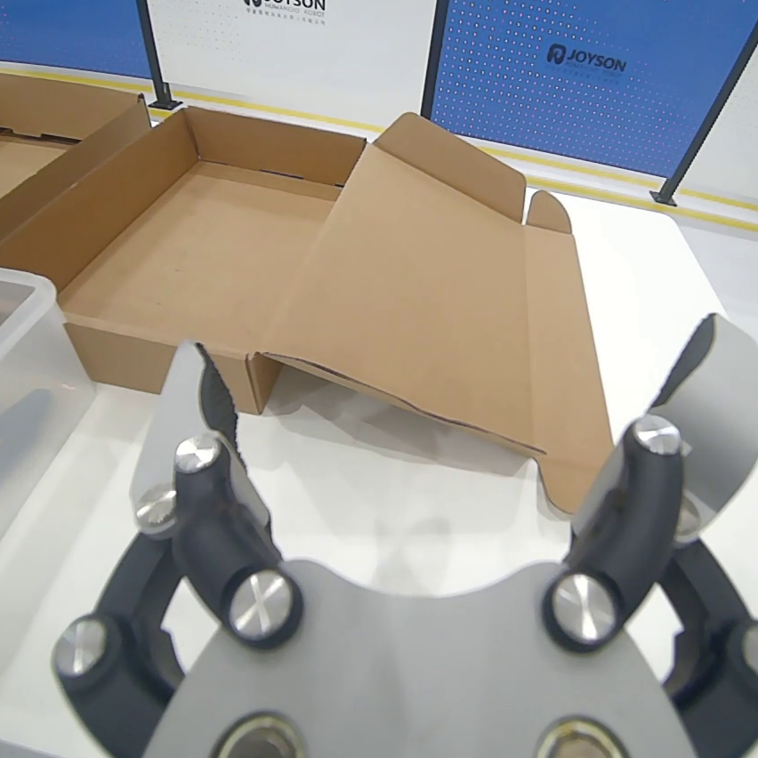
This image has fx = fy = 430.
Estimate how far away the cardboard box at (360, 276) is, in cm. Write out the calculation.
True size ≈ 48.1 cm
Edge pixels: (63, 194), (591, 341)
Apparent size = √((591 - 63)² + (341 - 194)²) = 548 px
Distance = focal length × true size / apparent size = 430 × 48.1 / 548 = 37.7 cm
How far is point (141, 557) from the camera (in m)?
0.076
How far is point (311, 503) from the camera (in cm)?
26.7
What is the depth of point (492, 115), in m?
2.335
